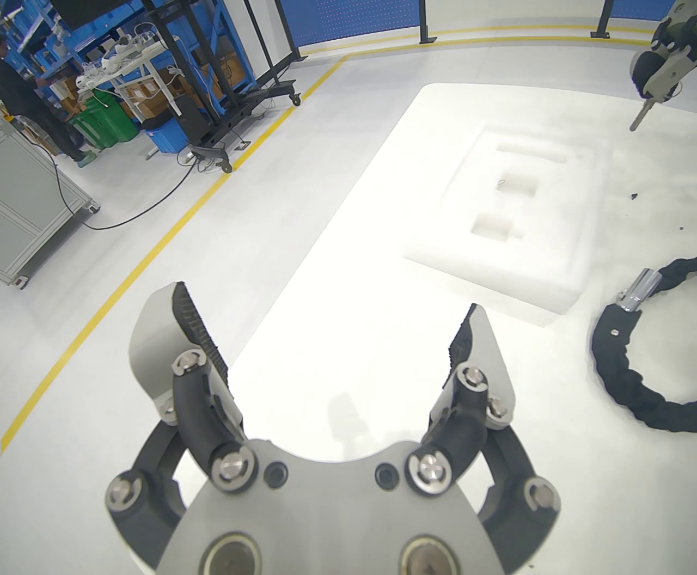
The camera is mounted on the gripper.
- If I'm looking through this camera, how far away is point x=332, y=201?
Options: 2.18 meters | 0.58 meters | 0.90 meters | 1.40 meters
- 1.40 meters
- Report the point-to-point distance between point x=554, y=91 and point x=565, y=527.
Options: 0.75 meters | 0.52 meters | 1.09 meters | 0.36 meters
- 0.75 meters
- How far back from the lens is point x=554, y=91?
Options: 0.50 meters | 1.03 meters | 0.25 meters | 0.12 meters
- 0.50 meters
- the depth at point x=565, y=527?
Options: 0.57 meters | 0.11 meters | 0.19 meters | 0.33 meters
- 0.19 meters
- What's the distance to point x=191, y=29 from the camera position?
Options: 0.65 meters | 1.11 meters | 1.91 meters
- 1.91 meters
